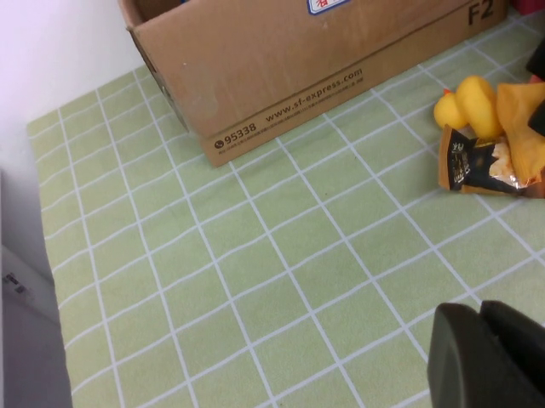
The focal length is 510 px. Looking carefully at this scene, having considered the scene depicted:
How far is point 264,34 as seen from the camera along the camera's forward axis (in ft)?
1.272

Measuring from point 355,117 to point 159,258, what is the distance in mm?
213

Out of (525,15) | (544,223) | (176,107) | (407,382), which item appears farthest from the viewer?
(525,15)

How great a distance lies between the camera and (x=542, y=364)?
0.086 meters

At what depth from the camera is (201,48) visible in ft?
1.234

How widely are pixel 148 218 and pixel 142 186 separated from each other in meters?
0.044

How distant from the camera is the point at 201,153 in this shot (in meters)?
0.497

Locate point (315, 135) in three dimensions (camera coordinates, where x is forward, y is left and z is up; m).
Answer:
(0.466, -0.042, 0.069)

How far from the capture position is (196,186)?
0.473m

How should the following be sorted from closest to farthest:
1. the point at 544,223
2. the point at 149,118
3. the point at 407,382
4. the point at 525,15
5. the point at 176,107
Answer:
the point at 407,382 → the point at 544,223 → the point at 176,107 → the point at 525,15 → the point at 149,118

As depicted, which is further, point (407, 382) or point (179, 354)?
point (179, 354)

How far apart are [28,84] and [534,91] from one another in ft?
1.661

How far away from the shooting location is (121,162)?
0.523 meters

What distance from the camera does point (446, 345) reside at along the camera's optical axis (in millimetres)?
100

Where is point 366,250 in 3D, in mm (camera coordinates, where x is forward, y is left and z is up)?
(381, -72, -29)

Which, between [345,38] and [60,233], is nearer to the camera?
[345,38]

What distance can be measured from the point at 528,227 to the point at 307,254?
154 millimetres

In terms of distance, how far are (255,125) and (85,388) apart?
9.89 inches

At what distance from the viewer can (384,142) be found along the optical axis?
1.441ft

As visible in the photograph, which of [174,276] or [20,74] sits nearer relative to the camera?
[174,276]

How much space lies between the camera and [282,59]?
1.348 feet

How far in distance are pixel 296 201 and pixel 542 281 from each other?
0.187 metres

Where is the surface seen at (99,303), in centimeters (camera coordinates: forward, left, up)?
(42.3, 13.9, -7.6)
